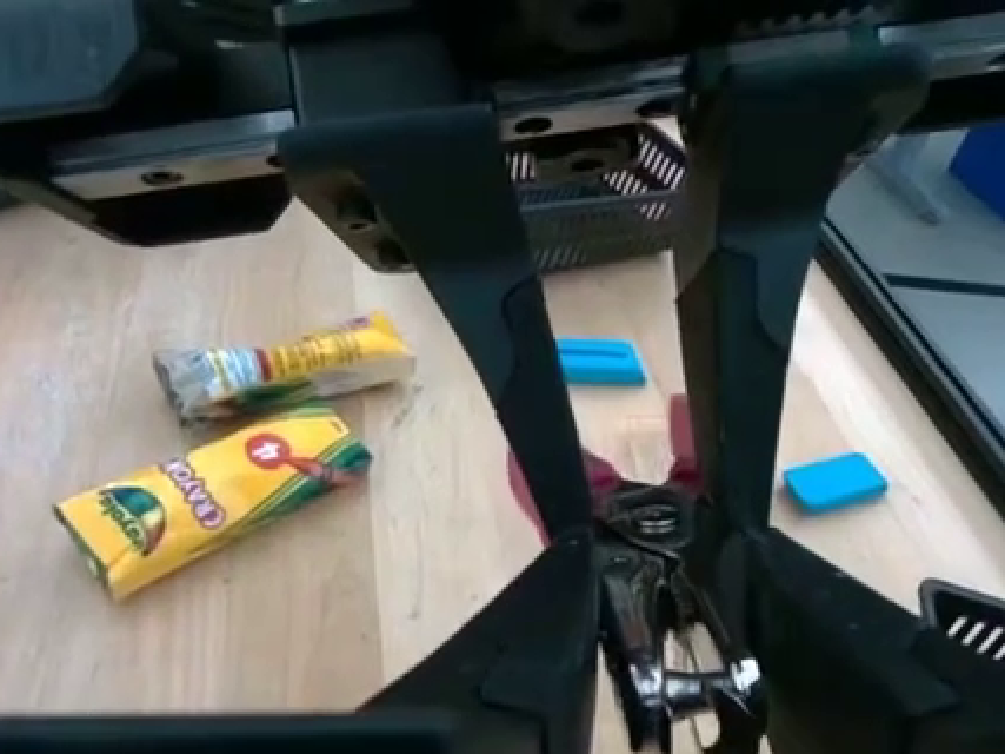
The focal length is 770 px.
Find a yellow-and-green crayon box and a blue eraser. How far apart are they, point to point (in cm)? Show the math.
Yellow-and-green crayon box: at (163, 514), depth: about 24.1 cm
Blue eraser: at (839, 481), depth: about 35.2 cm
Offset in the image plane: about 24.9 cm
Depth offset = 35.2 - 24.1 = 11.1 cm
Total distance = sqrt(offset in the image plane^2 + depth offset^2) = sqrt(24.9^2 + 11.1^2) = 27.3 cm
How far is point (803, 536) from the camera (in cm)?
33.7
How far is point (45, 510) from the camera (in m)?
0.255
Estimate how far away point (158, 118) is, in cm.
10.7
